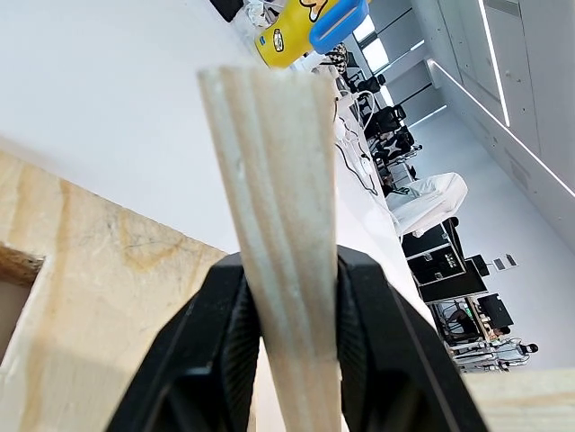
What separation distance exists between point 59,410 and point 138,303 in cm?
4.0

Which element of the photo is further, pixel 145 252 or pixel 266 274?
pixel 145 252

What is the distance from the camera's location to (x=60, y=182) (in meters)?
0.105

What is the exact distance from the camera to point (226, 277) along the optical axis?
0.232 feet

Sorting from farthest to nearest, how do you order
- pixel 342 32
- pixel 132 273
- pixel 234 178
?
pixel 342 32 → pixel 132 273 → pixel 234 178

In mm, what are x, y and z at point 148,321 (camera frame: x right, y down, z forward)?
(-59, 35, 111)

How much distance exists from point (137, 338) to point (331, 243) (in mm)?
88

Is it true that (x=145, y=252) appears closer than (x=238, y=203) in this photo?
No

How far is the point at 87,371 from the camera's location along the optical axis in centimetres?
8.9

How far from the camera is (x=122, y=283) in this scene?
0.357ft

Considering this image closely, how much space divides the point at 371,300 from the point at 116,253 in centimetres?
10.3

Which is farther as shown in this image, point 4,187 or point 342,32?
point 342,32

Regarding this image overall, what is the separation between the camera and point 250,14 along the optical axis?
0.533m

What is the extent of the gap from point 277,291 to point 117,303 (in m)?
0.073

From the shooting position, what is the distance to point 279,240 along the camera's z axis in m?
0.065

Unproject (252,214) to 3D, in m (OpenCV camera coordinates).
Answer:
(-0.010, -0.005, 0.063)

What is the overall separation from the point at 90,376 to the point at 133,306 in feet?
0.088

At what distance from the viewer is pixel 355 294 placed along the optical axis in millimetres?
64

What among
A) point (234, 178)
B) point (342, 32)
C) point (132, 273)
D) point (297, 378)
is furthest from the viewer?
point (342, 32)

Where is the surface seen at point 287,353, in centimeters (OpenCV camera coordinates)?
(-0.2, 3.4, 7.9)

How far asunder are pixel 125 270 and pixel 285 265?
0.080m

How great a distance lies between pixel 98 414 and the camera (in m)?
0.087

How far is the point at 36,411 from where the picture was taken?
0.074 meters
